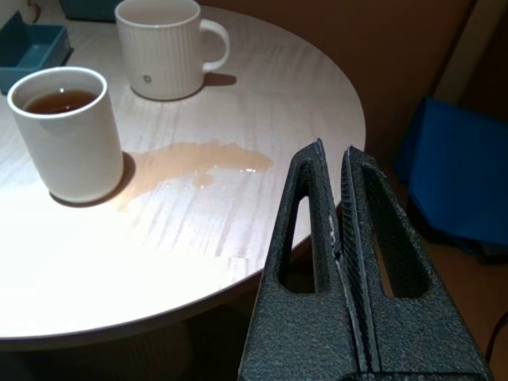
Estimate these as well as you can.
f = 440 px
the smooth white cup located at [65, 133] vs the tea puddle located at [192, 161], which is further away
tea puddle
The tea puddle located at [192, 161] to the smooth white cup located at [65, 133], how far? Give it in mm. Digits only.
134
